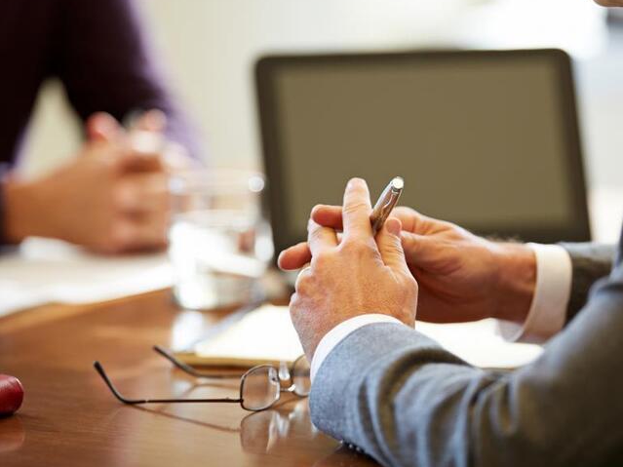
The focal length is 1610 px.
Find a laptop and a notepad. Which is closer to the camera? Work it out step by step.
Laptop: at (428, 137), depth ≈ 152.3 cm
Notepad: at (284, 342), depth ≈ 124.1 cm
Depths: 124.1 < 152.3
Answer: notepad
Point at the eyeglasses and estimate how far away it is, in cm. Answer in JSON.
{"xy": [251, 384], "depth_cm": 107.9}
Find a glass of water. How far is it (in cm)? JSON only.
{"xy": [217, 238], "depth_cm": 145.8}
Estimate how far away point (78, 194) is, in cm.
170.6
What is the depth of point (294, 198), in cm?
148.6
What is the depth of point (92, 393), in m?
1.11
